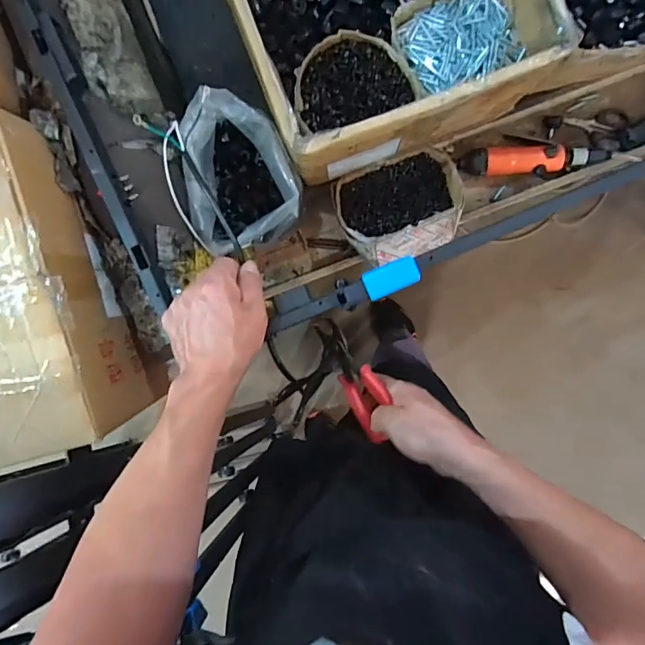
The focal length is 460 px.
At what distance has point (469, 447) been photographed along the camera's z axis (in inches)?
18.03

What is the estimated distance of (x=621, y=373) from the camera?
1534 millimetres

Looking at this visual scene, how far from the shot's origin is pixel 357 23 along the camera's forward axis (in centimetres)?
61.7

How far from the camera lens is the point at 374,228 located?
0.661 meters

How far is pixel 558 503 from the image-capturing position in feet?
1.332

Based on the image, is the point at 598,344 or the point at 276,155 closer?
the point at 276,155

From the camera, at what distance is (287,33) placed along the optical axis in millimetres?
629

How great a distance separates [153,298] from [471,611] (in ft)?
1.305

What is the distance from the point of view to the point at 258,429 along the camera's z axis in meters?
1.284

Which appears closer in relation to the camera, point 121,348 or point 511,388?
point 121,348

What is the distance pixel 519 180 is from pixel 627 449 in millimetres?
1378

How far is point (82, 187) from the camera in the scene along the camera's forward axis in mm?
523

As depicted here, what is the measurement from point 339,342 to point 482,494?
21.7 cm

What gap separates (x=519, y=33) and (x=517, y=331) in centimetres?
115.9

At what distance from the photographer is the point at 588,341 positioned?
4.969 feet

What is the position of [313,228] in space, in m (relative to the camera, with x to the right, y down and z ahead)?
(-0.013, -0.153, 0.734)

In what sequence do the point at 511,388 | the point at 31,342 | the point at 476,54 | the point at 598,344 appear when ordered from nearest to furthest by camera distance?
the point at 31,342 → the point at 476,54 → the point at 598,344 → the point at 511,388

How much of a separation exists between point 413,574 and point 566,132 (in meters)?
0.690

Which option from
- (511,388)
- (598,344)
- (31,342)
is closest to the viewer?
(31,342)

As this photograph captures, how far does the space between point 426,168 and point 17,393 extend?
22.60 inches

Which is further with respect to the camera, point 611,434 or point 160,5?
point 611,434

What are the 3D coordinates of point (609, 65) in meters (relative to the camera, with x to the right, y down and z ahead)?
(0.371, -0.333, 0.568)

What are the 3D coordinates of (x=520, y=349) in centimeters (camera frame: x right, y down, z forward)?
(70.0, 9.1, 160.3)
